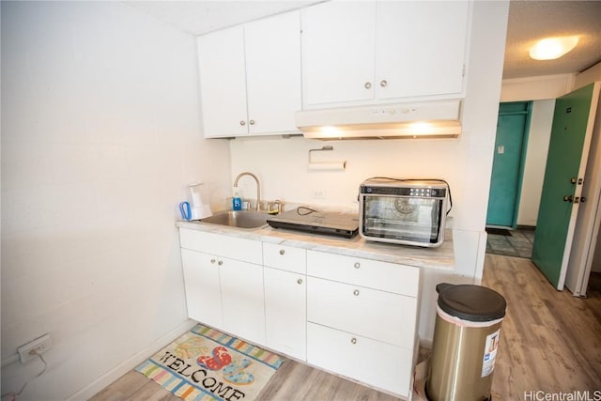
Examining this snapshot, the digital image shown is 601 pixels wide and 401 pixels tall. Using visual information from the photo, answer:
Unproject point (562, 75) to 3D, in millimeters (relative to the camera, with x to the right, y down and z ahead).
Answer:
(3221, -1533, 3291)

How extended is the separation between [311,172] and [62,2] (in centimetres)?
171

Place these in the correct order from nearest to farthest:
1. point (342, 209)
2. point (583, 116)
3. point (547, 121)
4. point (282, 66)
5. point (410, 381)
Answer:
point (410, 381)
point (282, 66)
point (342, 209)
point (583, 116)
point (547, 121)

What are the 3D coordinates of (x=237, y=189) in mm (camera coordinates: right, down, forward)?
(-584, -104, 2473)

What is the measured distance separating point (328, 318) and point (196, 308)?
113 centimetres

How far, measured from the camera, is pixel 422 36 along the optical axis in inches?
55.4

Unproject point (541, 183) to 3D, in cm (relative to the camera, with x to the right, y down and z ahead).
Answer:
(409, -29, 456)

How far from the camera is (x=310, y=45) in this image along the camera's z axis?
5.42ft

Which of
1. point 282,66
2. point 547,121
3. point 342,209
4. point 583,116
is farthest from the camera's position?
point 547,121

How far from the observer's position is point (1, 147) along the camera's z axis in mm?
1188

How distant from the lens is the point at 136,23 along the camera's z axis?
1.68 metres

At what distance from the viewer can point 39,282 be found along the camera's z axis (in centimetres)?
135

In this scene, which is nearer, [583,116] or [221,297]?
[221,297]

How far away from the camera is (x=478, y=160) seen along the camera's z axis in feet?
5.62

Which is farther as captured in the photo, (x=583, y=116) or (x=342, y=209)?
(x=583, y=116)

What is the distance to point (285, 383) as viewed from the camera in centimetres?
167

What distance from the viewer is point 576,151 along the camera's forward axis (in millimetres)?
2619

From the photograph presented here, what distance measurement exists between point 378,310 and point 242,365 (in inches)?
40.5

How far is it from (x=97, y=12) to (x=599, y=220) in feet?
13.8

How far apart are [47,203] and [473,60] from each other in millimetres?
2528

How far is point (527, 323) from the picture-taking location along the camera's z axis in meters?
2.24

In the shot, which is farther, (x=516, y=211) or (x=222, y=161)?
(x=516, y=211)

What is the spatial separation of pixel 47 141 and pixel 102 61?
554 mm
